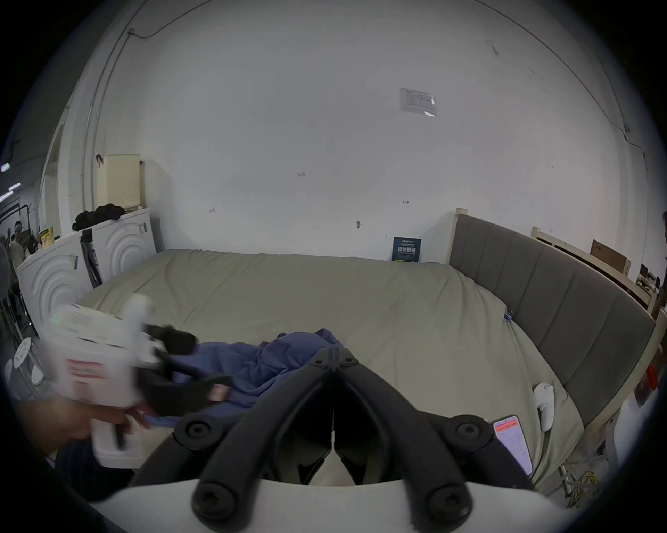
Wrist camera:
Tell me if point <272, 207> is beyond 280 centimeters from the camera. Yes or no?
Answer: no
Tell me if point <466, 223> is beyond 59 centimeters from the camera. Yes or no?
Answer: yes
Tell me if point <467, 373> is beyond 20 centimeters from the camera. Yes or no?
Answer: yes
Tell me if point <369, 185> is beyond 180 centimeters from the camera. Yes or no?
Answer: no
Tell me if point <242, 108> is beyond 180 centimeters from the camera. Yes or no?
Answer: no
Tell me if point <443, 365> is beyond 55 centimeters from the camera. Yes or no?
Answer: no
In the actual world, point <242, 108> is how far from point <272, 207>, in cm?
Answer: 71.1 centimeters
